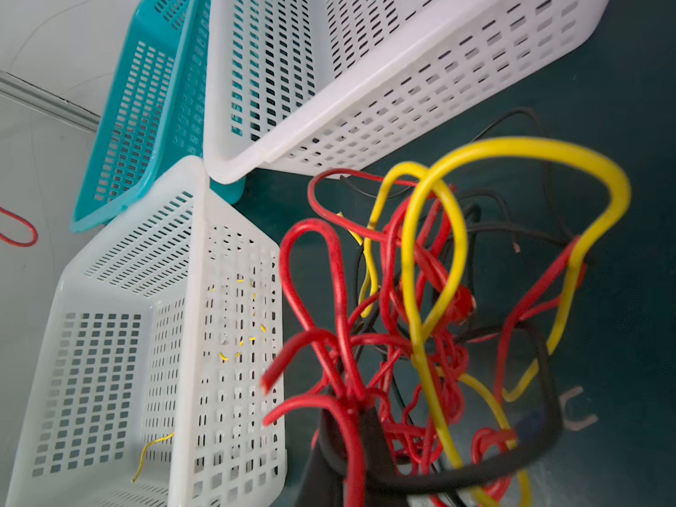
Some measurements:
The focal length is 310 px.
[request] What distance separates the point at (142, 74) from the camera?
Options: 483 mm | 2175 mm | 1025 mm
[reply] 483 mm
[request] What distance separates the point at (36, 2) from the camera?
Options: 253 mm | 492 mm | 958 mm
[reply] 492 mm
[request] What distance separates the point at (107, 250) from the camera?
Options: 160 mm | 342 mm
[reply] 342 mm
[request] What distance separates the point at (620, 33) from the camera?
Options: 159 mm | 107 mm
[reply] 159 mm
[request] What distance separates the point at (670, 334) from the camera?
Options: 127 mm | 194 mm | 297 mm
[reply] 127 mm
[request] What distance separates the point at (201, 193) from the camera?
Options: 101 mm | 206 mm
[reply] 206 mm
